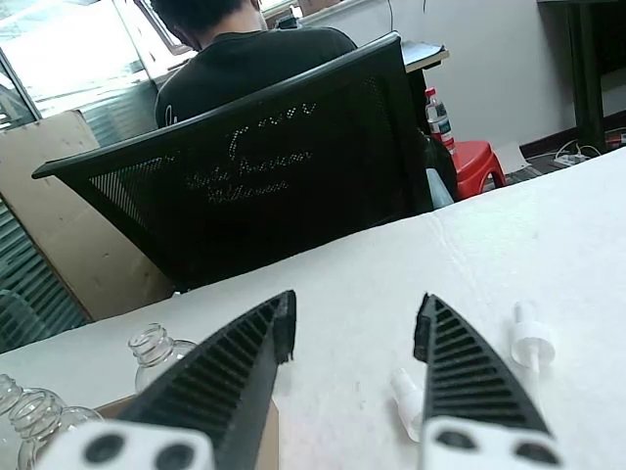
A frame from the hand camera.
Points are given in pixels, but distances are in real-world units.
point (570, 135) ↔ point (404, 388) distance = 262.4 centimetres.
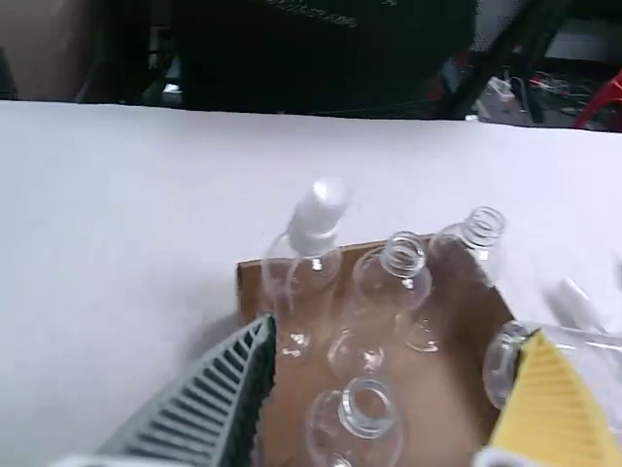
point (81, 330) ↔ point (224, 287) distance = 9.8 centimetres.
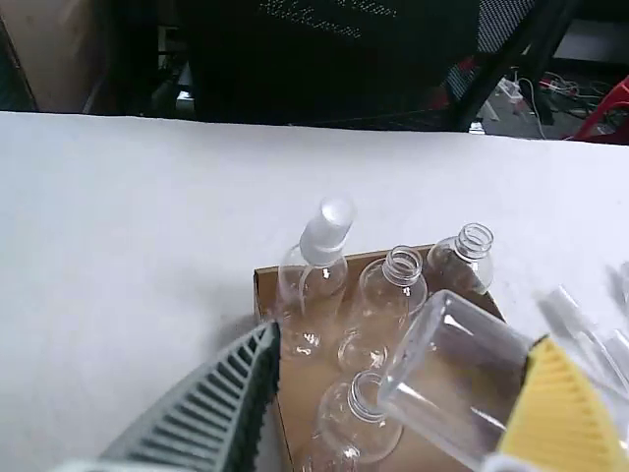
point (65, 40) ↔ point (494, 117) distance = 171.1 centimetres.
